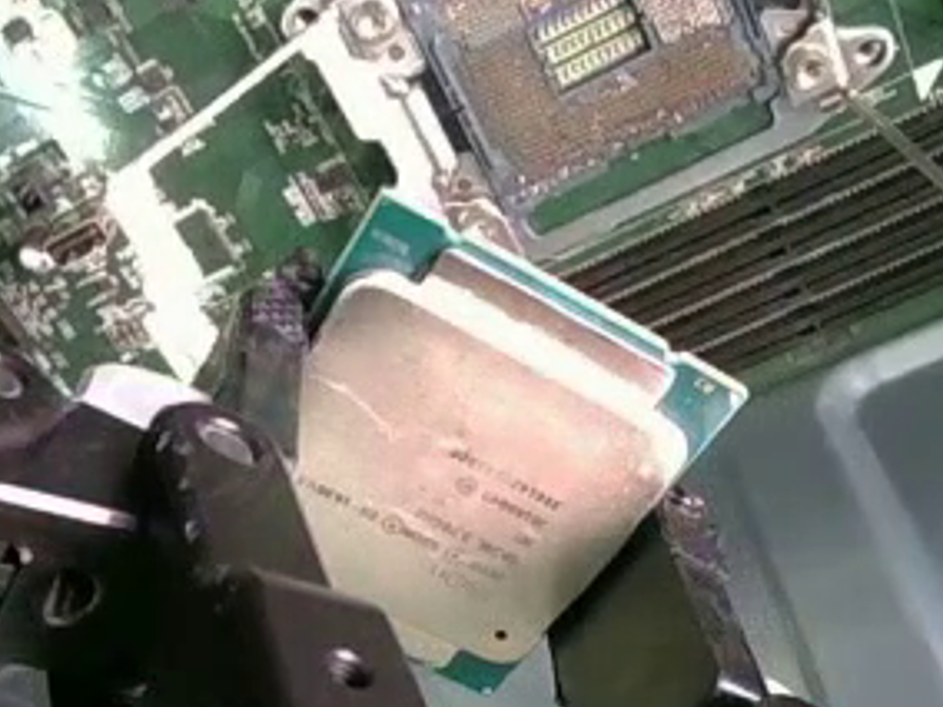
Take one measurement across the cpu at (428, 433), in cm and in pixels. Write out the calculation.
Physical size ~ 4.2 cm
Edges: (302, 359), (620, 546)
Size in pixels = sqrt((620 - 302)**2 + (546 - 359)**2) = 369 px
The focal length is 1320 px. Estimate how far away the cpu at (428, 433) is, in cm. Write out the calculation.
Distance = focal length * physical size / size in pixels = 1320 * 4.2 / 369 = 15.0 cm
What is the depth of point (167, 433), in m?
0.113
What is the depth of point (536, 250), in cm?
27.9
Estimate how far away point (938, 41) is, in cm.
25.2
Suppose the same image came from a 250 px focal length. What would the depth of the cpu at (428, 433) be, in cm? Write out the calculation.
Distance = focal length * physical size / size in pixels = 250 * 4.2 / 369 = 2.8 cm
